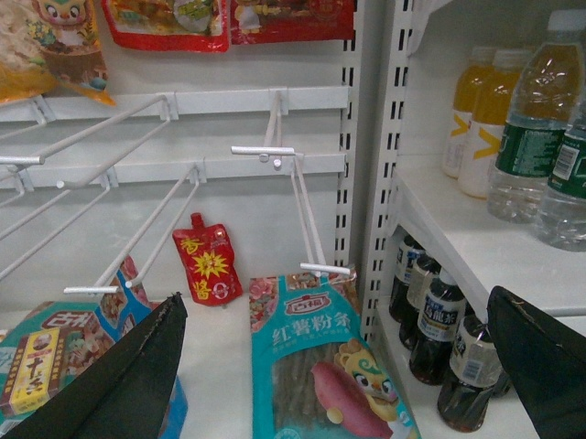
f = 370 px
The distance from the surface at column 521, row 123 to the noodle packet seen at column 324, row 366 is 375 millimeters.
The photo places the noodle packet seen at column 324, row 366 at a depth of 491 millimeters.
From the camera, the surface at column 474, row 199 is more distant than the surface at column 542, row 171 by 100 millimeters.
